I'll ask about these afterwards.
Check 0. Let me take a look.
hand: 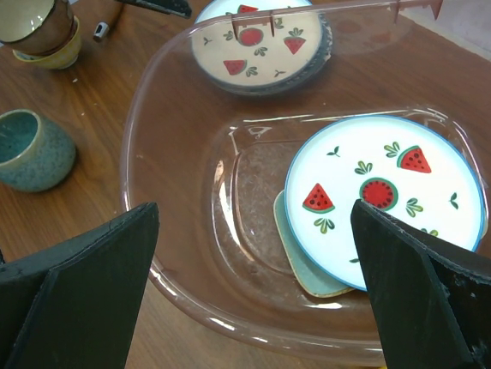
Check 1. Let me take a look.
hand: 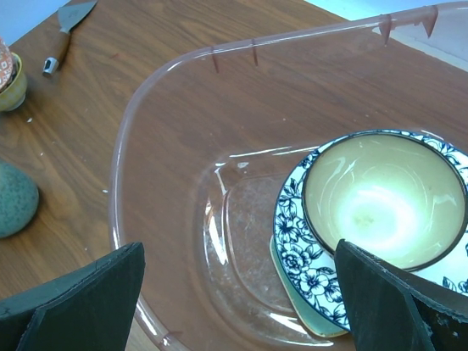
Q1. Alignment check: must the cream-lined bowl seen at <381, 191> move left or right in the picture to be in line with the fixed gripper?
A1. left

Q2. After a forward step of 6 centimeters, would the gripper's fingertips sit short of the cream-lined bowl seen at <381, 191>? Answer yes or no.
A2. yes

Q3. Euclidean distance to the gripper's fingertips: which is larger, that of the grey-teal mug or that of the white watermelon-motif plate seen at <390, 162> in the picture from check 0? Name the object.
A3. the grey-teal mug

